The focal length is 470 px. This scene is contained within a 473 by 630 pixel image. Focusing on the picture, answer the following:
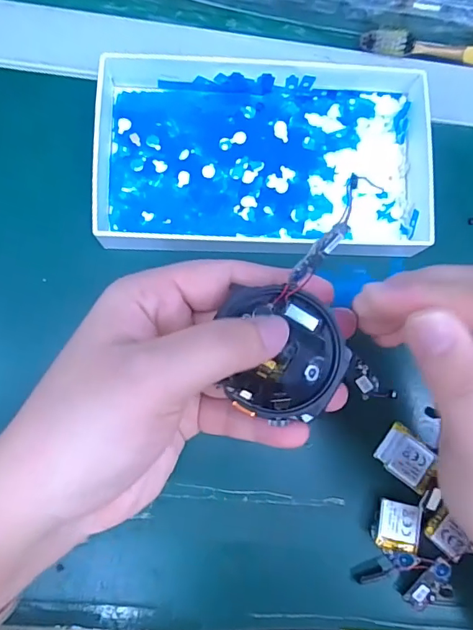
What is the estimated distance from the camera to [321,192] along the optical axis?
0.263 metres

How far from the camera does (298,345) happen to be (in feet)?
0.594

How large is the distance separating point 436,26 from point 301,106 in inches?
4.51

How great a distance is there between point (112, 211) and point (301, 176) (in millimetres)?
107

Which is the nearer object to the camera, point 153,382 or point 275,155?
point 153,382

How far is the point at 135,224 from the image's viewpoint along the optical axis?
0.258 metres

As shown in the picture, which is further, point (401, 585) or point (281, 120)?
point (281, 120)

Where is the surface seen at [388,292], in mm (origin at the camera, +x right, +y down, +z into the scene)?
(50, -7, 155)

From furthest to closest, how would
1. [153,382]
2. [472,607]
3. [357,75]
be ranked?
1. [357,75]
2. [472,607]
3. [153,382]

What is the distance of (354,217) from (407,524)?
165mm

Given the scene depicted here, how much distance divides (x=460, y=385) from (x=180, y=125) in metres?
0.205

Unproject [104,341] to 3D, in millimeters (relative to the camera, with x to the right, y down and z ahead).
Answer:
(-44, 9, 156)

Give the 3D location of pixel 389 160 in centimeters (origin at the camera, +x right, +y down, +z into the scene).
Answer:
(8.8, -8.8, 26.8)

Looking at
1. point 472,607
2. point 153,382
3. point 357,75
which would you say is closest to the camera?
point 153,382

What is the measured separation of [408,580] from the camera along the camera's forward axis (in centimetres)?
24.1

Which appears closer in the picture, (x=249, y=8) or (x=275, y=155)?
(x=275, y=155)

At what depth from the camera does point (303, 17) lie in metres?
0.291

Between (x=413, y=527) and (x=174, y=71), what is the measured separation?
0.897 feet

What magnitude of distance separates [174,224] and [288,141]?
81 mm

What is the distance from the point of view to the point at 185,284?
178mm

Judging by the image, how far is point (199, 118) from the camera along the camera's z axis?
0.877ft

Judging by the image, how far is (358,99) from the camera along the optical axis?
0.271m

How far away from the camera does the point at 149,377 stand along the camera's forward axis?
14.2 centimetres
